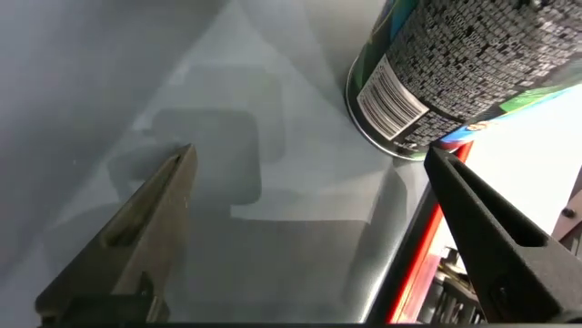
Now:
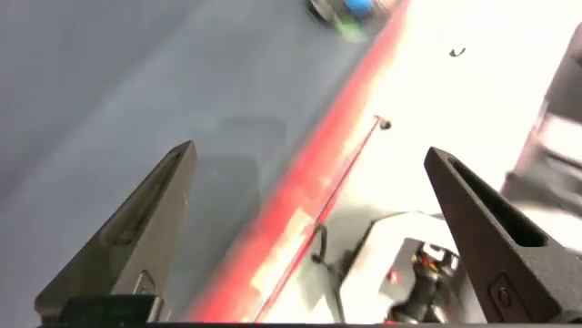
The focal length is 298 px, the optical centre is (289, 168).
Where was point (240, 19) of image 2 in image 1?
[255, 97]
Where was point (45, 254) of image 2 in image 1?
out of view
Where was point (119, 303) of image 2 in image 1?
on the gripper
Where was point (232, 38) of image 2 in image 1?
[245, 137]
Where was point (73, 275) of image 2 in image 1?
on the gripper
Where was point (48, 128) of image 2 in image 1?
out of view
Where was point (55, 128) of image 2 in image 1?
out of view
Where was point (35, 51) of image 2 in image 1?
out of view
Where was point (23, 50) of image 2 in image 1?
out of view
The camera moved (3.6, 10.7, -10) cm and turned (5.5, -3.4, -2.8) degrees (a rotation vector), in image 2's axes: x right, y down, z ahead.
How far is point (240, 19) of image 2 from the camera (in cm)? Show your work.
Same point in image 1: (255, 97)
Lens distortion: small
With the camera's turn undone = (255, 97) rotated by (-5.5, 3.4, 2.8) degrees = (276, 126)
Parallax in y = 126 − 19 = 107 px
Pixels from centre = 126 − 168 = -42 px
Depth = (focal length × move down − pixels from centre × move ahead) ÷ parallax = (298 × 10.7 − (-42) × (-10)) ÷ 107 = (3188.6 − 420) ÷ 107 = 2768.6 ÷ 107 = 25.9 cm
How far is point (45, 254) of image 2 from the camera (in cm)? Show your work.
Same point in image 1: out of view, so can't triangulate
Depth by eye ≈ 18.7 cm
